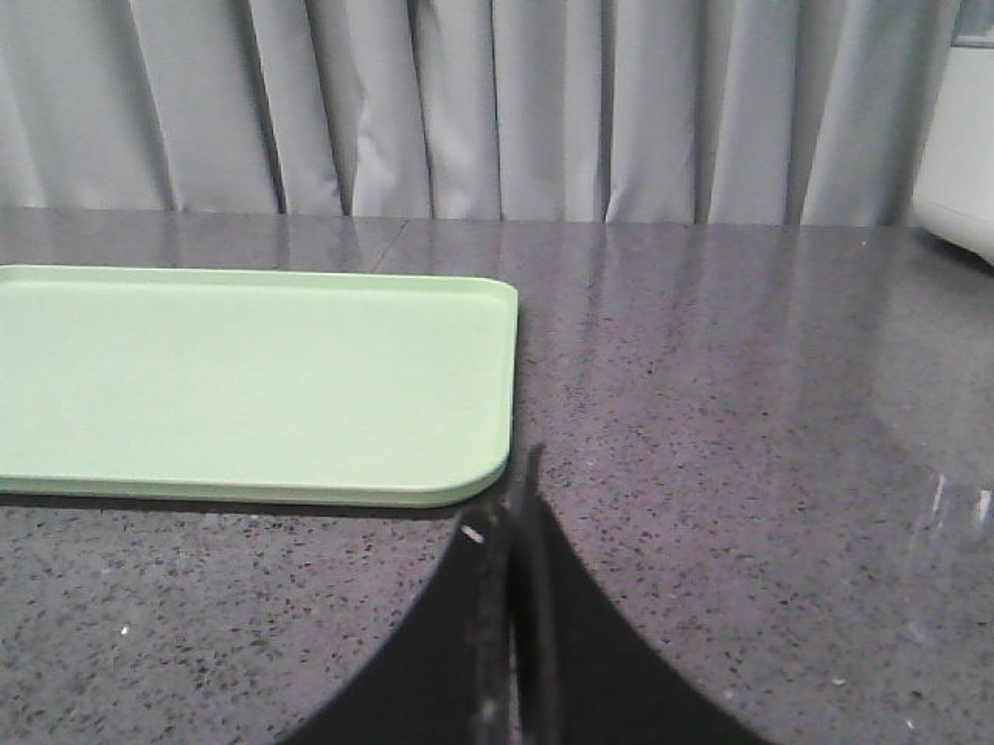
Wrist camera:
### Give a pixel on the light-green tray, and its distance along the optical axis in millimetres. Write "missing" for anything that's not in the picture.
x=235, y=382, 387 mm

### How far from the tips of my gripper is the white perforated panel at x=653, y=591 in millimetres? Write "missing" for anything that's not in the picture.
missing

